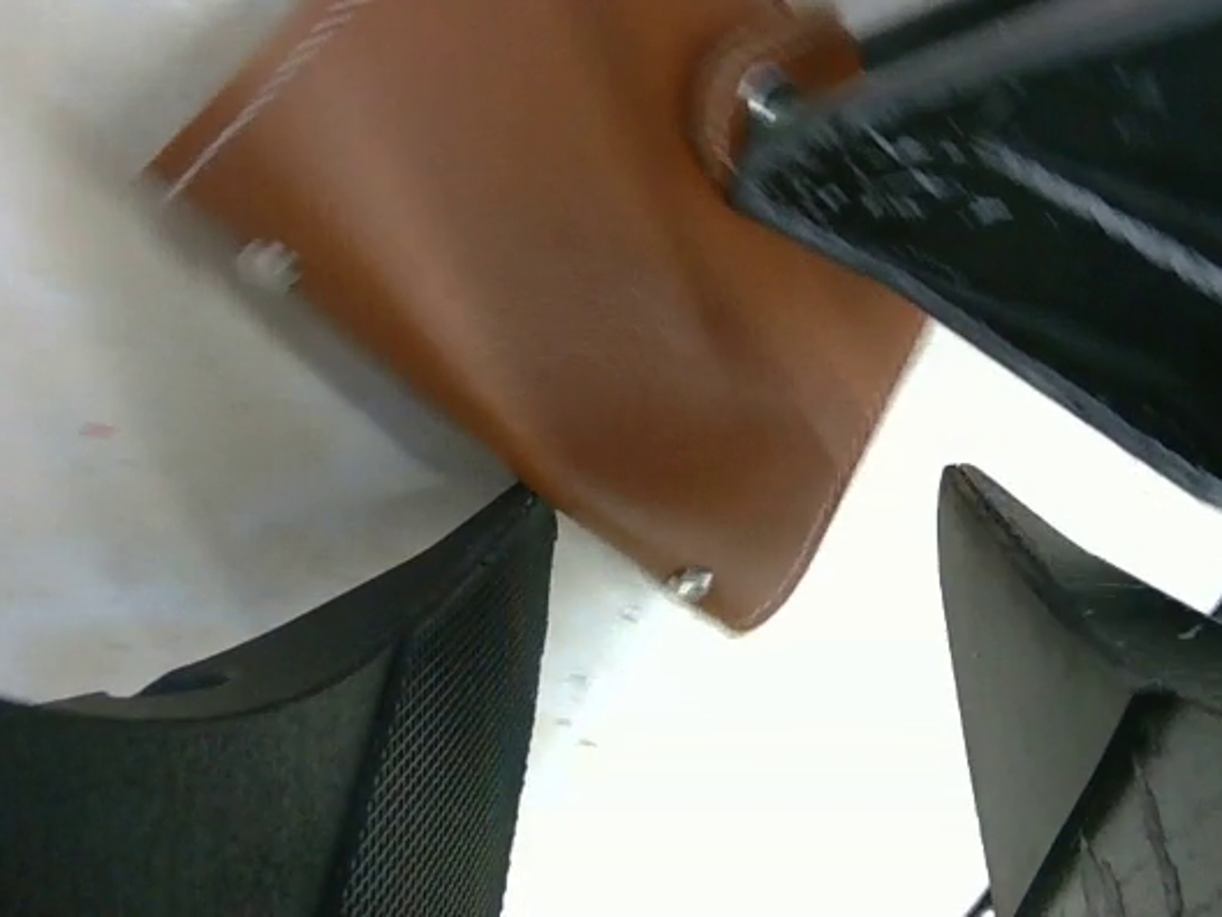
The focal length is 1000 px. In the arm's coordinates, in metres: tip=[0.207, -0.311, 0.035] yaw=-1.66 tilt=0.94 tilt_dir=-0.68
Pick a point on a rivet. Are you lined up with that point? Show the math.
Rivet: pixel (690, 589)
Going straight down, the gripper lands at: (728, 483)
Offset right in the picture ~ -0.006 m
Offset up in the picture ~ -0.016 m
Picture right, in the arm's axes = (cos(yaw), sin(yaw)) = (cos(-1.66), sin(-1.66)) = (-0.089, -0.996)
Picture up, in the arm's axes = (-sin(yaw), cos(yaw)) = (0.996, -0.089)
Move = offset right * picture right + offset up * picture up = -0.006 * (-0.089, -0.996) + (-0.016) * (0.996, -0.089) = (-0.015, 0.007) m
New position = tip + move = (0.207, -0.311) + (-0.015, 0.007) = (0.192, -0.304) m
Distance to move = sqrt((-0.015)**2 + 0.007**2) = 0.017 m
Lined up (within 0.02 m)? 0.017 < 0.02, so yes
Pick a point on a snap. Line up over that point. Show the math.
Snap: pixel (755, 93)
Going straight down, the gripper lands at: (728, 483)
Offset right in the picture ~ 0.001 m
Offset up in the picture ~ 0.058 m
Picture right, in the arm's axes = (cos(yaw), sin(yaw)) = (cos(-1.66), sin(-1.66)) = (-0.089, -0.996)
Picture up, in the arm's axes = (-sin(yaw), cos(yaw)) = (0.996, -0.089)
Move = offset right * picture right + offset up * picture up = 0.001 * (-0.089, -0.996) + 0.058 * (0.996, -0.089) = (0.058, -0.006) m
New position = tip + move = (0.207, -0.311) + (0.058, -0.006) = (0.265, -0.317) m
Distance to move = sqrt(0.058**2 + (-0.006)**2) = 0.058 m
Lined up to begin with (within 0.02 m)? 0.058 >= 0.02, so no
